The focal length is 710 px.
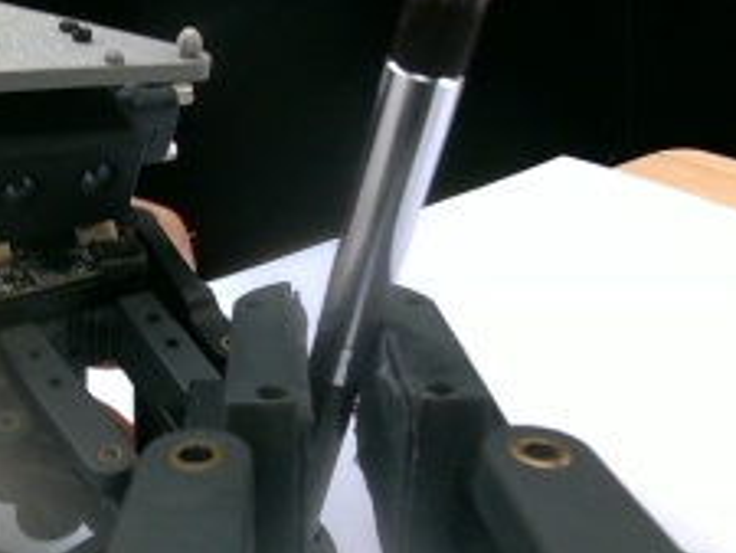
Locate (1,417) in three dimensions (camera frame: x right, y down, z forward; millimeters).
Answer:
(-72, 28, 130)

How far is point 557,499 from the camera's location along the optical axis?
64mm

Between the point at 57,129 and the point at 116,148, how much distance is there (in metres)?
0.01

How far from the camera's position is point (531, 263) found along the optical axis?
43.4cm

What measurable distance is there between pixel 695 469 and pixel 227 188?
1.09m

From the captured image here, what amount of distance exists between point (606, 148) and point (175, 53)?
153.5 cm

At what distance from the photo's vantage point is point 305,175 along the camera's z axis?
4.386 feet

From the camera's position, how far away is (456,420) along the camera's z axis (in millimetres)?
77

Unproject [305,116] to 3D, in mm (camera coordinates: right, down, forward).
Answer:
(-116, -290, 1295)

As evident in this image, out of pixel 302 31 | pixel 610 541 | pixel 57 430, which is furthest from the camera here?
pixel 302 31

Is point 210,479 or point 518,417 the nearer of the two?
point 210,479

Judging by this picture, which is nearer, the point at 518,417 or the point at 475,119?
the point at 518,417

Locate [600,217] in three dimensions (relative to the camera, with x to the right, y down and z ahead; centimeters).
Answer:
(14.3, -3.6, 47.2)

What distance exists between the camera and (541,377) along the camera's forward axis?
1.110 feet

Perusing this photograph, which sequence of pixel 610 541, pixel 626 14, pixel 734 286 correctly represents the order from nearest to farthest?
pixel 610 541 → pixel 734 286 → pixel 626 14

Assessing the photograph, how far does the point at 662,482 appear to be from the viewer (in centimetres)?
27.4

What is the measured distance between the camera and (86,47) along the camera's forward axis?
0.475 feet

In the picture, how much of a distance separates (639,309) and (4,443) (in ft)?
1.05

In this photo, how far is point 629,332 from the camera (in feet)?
1.18

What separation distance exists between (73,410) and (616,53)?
59.05 inches

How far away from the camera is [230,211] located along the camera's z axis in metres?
1.29

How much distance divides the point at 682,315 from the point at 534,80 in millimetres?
1232

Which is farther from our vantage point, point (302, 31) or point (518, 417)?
point (302, 31)
